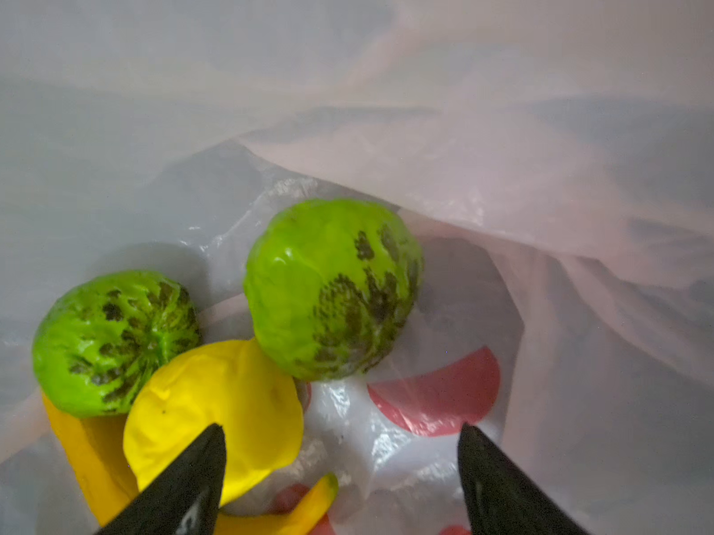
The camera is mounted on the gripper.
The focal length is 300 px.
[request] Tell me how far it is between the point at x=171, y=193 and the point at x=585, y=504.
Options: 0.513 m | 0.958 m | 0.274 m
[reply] 0.274 m
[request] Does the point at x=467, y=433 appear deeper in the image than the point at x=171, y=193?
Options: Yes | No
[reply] No
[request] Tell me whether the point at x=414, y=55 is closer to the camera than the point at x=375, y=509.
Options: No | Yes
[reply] No
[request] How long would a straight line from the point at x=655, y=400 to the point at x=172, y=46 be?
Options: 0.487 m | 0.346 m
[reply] 0.346 m
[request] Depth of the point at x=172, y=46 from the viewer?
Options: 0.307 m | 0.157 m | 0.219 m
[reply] 0.219 m
